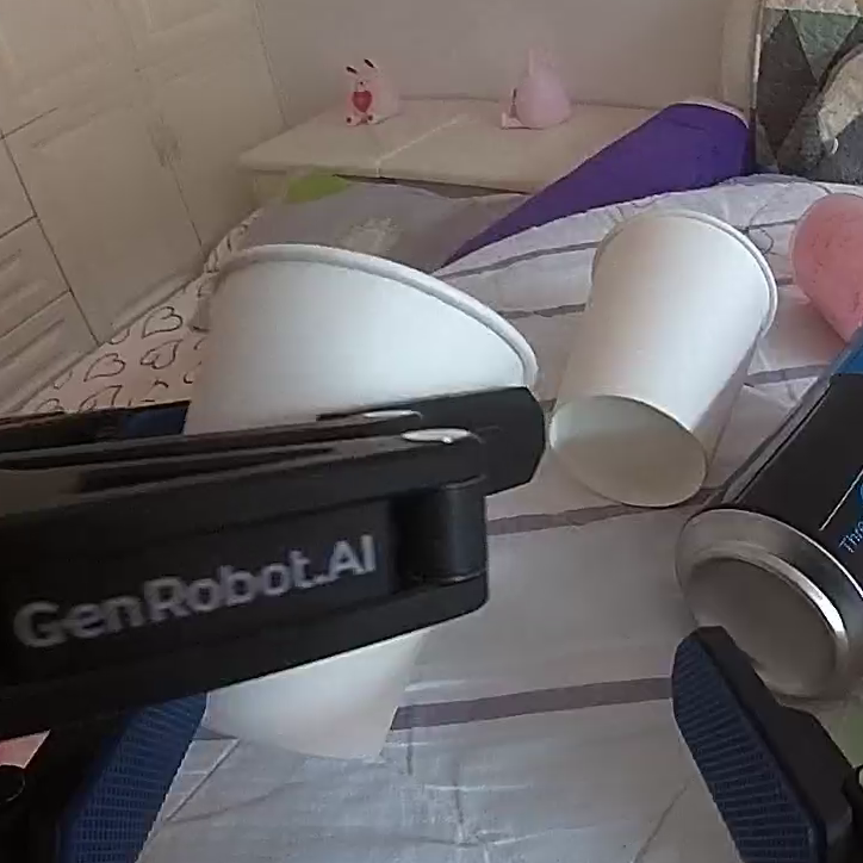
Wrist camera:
- Bucketing x into two bins where bin 0 is the right half, which does the white paper cup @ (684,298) fall in, column 1 or column 0?
= column 0
- Should the camera pan left to bring the white paper cup to the centre of the shot?
= no
